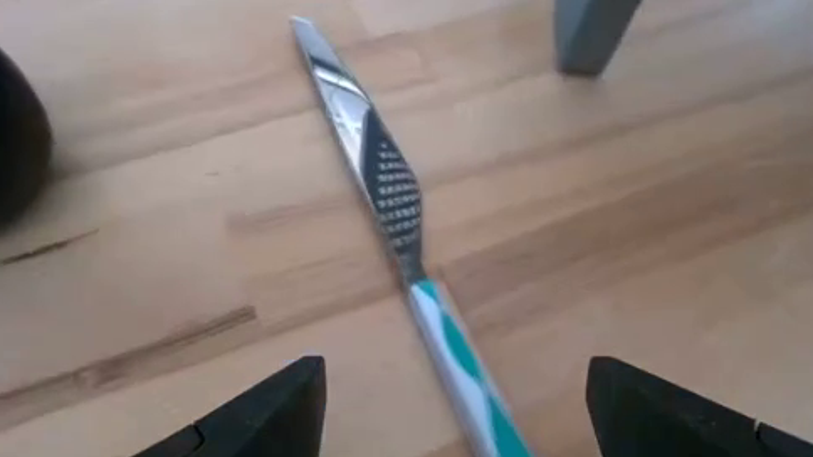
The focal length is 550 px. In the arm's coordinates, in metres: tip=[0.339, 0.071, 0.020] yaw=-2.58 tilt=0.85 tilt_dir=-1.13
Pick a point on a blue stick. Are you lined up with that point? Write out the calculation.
Blue stick: at (414, 278)
Going straight down, the gripper lands at: (438, 421)
Offset right in the picture ≈ -0.006 m
Offset up in the picture ≈ 0.039 m
Picture right, in the arm's axes = (cos(yaw), sin(yaw)) = (cos(-2.58), sin(-2.58)) = (-0.846, -0.533)
Picture up, in the arm's axes = (-sin(yaw), cos(yaw)) = (0.533, -0.846)
Move = offset right × picture right + offset up × picture up = -0.006 × (-0.846, -0.533) + 0.039 × (0.533, -0.846) = (0.026, -0.030) m
Target = tip + move = (0.339, 0.071) + (0.026, -0.030) = (0.365, 0.041) m
Length of the move = √(0.026² + (-0.030)²) = 0.040 m
Lined up (within 0.02 m)? 0.040 ≥ 0.02, so no
